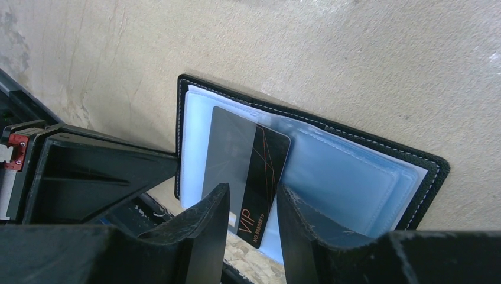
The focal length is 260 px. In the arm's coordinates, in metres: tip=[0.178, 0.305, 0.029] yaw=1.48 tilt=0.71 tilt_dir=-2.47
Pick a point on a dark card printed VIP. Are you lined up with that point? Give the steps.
Dark card printed VIP: at (247, 150)
Going straight down, the gripper lands at: (261, 183)
Error right in the image ≈ -0.010 m
Error up in the image ≈ 0.019 m
Image right, in the arm's axes = (cos(yaw), sin(yaw)) = (cos(1.48), sin(1.48)) = (0.091, 0.996)
Image up, in the arm's axes = (-sin(yaw), cos(yaw)) = (-0.996, 0.091)
Move = error right × image right + error up × image up = -0.010 × (0.091, 0.996) + 0.019 × (-0.996, 0.091) = (-0.020, -0.008) m
New position = tip + move = (0.178, 0.305) + (-0.020, -0.008) = (0.158, 0.297) m
Length of the move = √((-0.020)² + (-0.008)²) = 0.022 m
Lined up (within 0.02 m)? 0.022 ≥ 0.02, so no
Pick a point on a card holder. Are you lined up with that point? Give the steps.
Card holder: at (369, 180)
Going straight down, the gripper lands at: (261, 183)
Error right in the image ≈ 0.059 m
Error up in the image ≈ 0.012 m
Image right, in the arm's axes = (cos(yaw), sin(yaw)) = (cos(1.48), sin(1.48)) = (0.091, 0.996)
Image up, in the arm's axes = (-sin(yaw), cos(yaw)) = (-0.996, 0.091)
Move = error right × image right + error up × image up = 0.059 × (0.091, 0.996) + 0.012 × (-0.996, 0.091) = (-0.007, 0.060) m
New position = tip + move = (0.178, 0.305) + (-0.007, 0.060) = (0.171, 0.365) m
Length of the move = √((-0.007)² + 0.060²) = 0.060 m
Lined up (within 0.02 m)? 0.060 ≥ 0.02, so no
